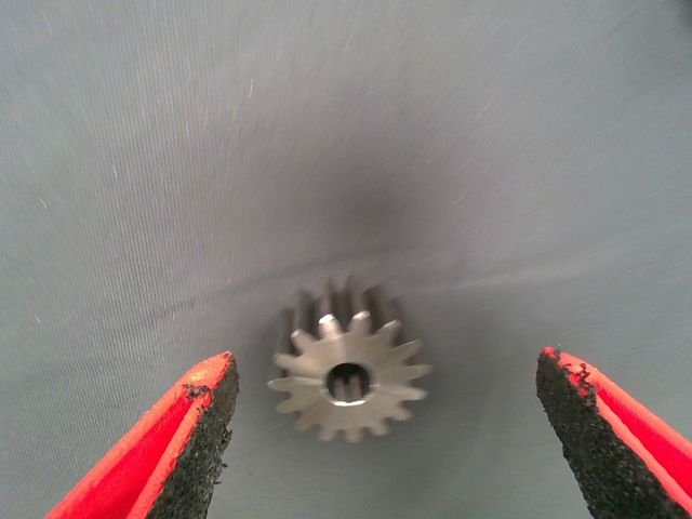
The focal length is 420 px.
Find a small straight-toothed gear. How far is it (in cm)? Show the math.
Pixel: (347, 368)
Opposite edges: (336, 434), (370, 288)
Span in the image = sqrt((370 - 336)^2 + (434 - 288)^2) = 150 px
Actual span: about 5.3 cm
Distance from the camera = focal length * actual span / span in the image = 420 * 5.3 / 150 = 14.8 cm
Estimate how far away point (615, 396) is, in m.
0.075
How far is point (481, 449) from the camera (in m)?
0.194
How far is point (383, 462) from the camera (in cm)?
19.3
